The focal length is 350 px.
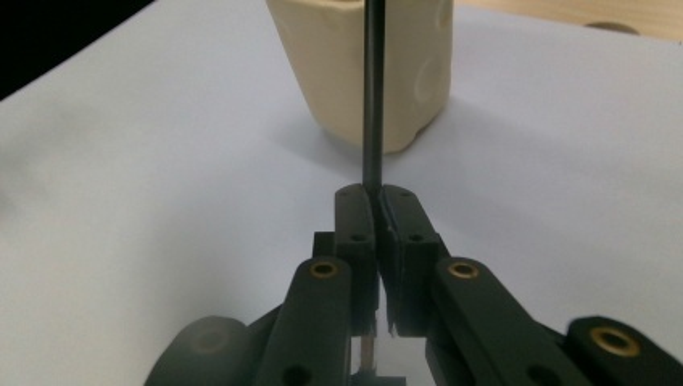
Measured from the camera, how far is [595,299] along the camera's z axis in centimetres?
16.2

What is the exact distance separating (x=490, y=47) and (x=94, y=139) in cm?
37.2

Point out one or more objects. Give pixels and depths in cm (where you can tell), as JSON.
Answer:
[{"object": "cup", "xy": [335, 69], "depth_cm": 18.7}, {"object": "stick", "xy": [371, 89]}]

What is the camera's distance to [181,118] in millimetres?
323

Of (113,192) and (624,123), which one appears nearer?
(624,123)

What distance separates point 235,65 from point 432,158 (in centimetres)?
23.2

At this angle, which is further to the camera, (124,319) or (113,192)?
(113,192)

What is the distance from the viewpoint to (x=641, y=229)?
17.4 cm

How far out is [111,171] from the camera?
0.304m

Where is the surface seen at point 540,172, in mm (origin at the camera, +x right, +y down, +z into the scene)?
(119, -12, 206)

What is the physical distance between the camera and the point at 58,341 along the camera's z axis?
0.219 metres

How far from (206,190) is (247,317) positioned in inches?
4.26

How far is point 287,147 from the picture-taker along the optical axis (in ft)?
0.882

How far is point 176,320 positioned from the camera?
0.208 m

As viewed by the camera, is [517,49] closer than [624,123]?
No

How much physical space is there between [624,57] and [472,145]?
12.6 cm

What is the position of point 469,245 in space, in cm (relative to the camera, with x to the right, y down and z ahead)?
(7.1, 2.9, 19.2)

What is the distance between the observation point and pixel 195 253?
0.765ft
